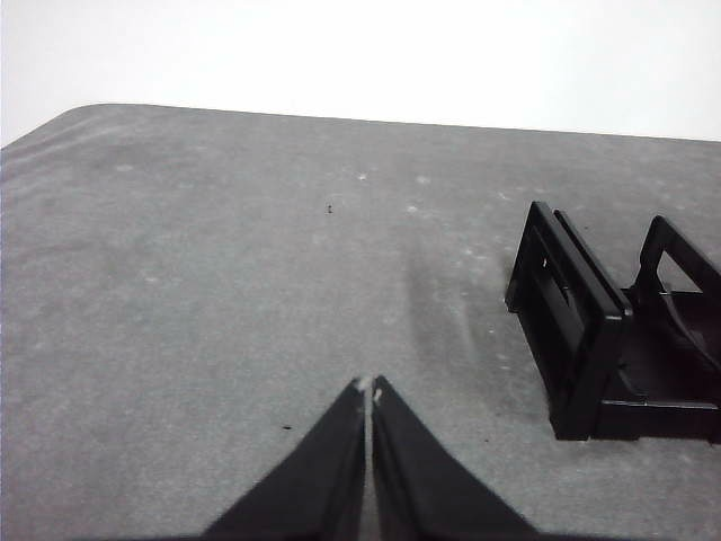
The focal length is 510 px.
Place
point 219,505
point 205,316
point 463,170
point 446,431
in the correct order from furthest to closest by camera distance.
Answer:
point 463,170, point 205,316, point 446,431, point 219,505

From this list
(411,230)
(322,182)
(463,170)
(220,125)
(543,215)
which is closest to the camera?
(543,215)

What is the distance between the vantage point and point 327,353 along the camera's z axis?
12.14 inches

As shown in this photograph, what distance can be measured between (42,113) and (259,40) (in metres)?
0.32

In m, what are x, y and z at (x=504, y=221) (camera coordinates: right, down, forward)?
(0.125, -0.046, 0.472)

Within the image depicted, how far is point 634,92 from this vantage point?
26.58 inches

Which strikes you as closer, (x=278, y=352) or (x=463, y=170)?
(x=278, y=352)

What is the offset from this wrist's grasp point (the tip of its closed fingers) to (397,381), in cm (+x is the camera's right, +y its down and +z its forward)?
(1.5, 3.3, 16.9)

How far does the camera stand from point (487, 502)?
0.241 ft

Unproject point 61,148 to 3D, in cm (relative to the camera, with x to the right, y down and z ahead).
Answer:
(-33.2, -13.3, 55.6)

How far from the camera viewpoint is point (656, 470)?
0.828ft

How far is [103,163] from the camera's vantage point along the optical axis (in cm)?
52.6

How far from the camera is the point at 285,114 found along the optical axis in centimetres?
69.6

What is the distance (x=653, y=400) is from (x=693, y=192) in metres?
0.39

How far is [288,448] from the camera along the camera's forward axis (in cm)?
25.0

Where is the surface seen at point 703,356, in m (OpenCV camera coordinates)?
(0.186, 0.048, 0.286)

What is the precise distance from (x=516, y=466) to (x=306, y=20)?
0.57 meters

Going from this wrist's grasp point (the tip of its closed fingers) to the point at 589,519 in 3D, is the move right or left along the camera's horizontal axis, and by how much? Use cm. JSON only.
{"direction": "right", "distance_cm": 9.7}

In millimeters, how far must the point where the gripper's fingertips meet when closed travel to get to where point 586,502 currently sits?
168

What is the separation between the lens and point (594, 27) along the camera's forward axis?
63.4 centimetres

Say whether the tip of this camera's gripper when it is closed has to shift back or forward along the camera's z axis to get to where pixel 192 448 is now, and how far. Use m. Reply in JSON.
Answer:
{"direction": "forward", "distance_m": 0.123}

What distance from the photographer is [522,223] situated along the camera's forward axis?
0.47 m

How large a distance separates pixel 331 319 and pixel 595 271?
16.1 cm

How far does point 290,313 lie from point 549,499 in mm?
186

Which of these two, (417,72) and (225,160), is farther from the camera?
(417,72)

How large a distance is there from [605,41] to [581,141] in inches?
4.83

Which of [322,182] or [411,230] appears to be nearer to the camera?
[411,230]
